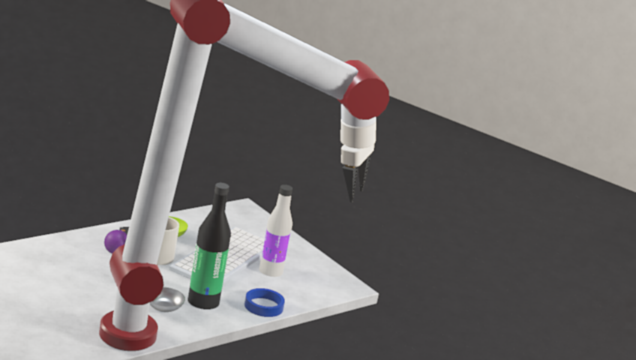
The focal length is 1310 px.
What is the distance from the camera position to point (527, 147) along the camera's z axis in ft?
20.00

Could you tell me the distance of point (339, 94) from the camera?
2731mm

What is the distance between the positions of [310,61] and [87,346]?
0.78 meters

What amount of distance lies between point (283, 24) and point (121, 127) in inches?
57.39

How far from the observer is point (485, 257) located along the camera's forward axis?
16.356 feet

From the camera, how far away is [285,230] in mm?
3170

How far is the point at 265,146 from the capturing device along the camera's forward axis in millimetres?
5584

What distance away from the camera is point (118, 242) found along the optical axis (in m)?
3.15

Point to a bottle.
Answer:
(211, 254)

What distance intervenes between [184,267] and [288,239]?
262mm

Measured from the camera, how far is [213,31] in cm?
254.7

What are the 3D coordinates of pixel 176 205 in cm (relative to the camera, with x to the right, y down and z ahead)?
(-53.2, 9.7, 491.9)

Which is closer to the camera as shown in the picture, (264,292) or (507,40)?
(264,292)

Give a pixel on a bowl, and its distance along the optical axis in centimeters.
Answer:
(169, 300), 301.8 centimeters

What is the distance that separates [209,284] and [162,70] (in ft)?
10.90

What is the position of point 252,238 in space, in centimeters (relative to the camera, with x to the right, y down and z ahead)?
(-16.8, 15.1, 334.7)

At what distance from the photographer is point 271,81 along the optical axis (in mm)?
6323

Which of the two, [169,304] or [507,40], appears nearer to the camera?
[169,304]

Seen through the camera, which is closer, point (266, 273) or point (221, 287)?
point (221, 287)
